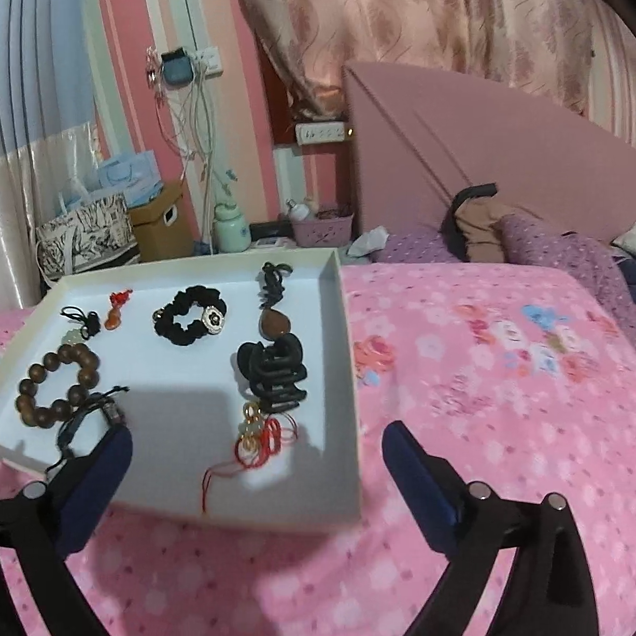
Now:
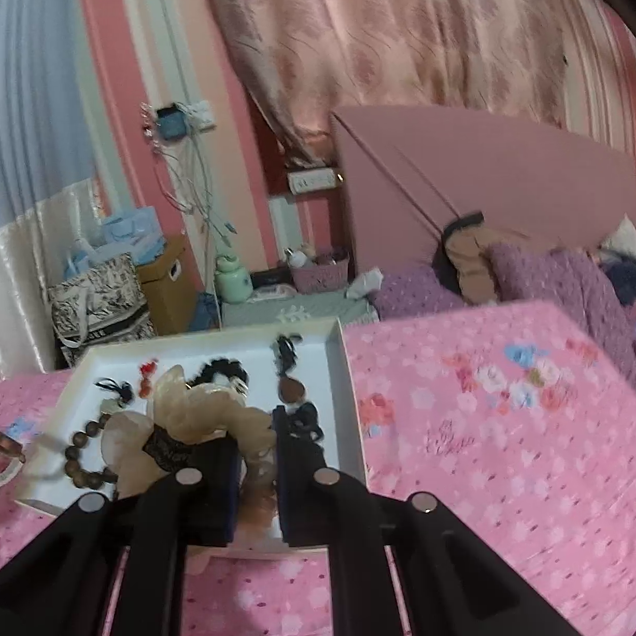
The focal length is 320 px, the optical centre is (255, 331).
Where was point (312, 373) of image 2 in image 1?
[301, 310]
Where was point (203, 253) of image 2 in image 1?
[202, 201]
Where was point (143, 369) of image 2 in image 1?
[114, 298]
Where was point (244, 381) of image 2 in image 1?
[221, 311]
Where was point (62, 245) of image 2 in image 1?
[55, 187]
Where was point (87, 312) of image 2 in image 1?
[74, 252]
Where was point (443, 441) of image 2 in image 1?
[454, 399]
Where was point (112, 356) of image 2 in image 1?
[82, 285]
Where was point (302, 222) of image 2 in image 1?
[307, 175]
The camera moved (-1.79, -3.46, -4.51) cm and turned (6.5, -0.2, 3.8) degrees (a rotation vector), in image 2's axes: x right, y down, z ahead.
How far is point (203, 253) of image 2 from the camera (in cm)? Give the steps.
In image 1: (202, 201)
Lens distortion: too large to triangulate
Depth by eye ≈ 108.3 cm
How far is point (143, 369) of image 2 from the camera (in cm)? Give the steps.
In image 1: (114, 298)
Lens distortion: too large to triangulate
Depth by eye ≈ 36.8 cm
